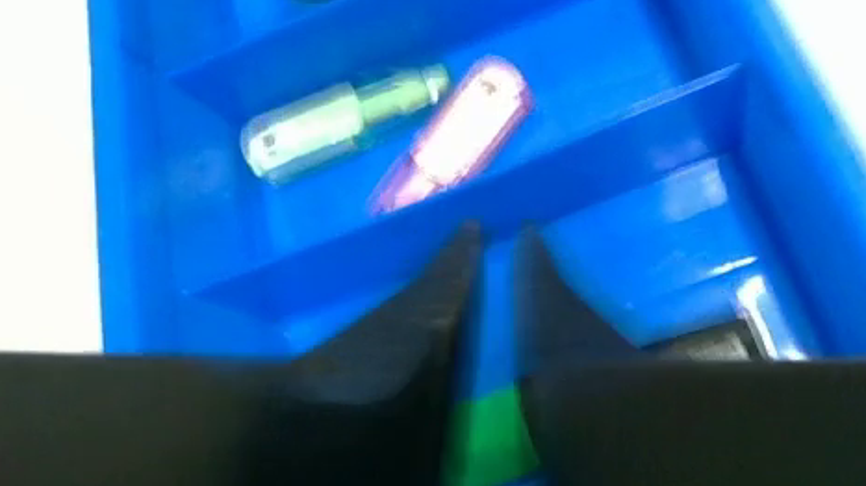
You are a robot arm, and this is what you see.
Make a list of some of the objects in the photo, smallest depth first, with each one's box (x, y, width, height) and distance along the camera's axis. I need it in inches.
pink tube: [371, 58, 161, 155]; 10.7 in
green object: [241, 65, 208, 119]; 11.2 in

